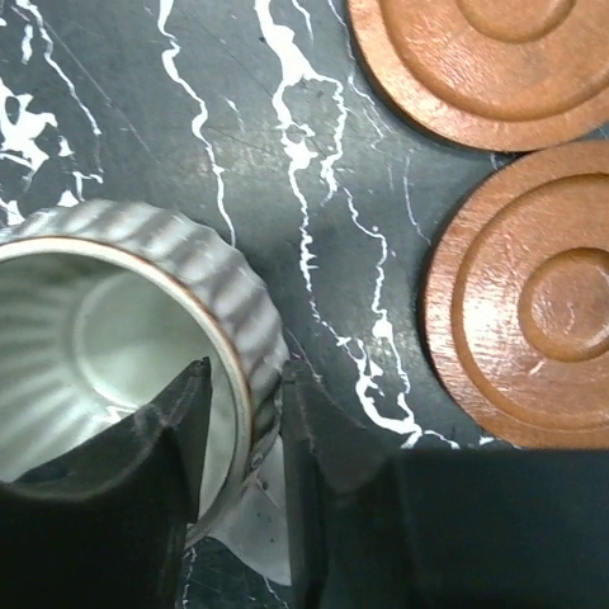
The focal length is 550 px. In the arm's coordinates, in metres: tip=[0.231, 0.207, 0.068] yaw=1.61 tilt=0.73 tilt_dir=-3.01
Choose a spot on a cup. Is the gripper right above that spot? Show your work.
Cup: pixel (104, 292)
Going straight down, the gripper lands at: (243, 375)
Error right in the picture ≈ -0.051 m
Error up in the picture ≈ 0.019 m
Picture right, in the arm's axes = (cos(yaw), sin(yaw)) = (cos(1.61), sin(1.61)) = (-0.039, 0.999)
Picture up, in the arm's axes = (-sin(yaw), cos(yaw)) = (-0.999, -0.039)
Move = error right × picture right + error up × picture up = -0.051 × (-0.039, 0.999) + 0.019 × (-0.999, -0.039) = (-0.017, -0.052) m
New position = tip + move = (0.231, 0.207) + (-0.017, -0.052) = (0.214, 0.155) m
Length of the move = √((-0.017)² + (-0.052)²) = 0.055 m
Lined up (within 0.02 m)? 0.055 ≥ 0.02, so no
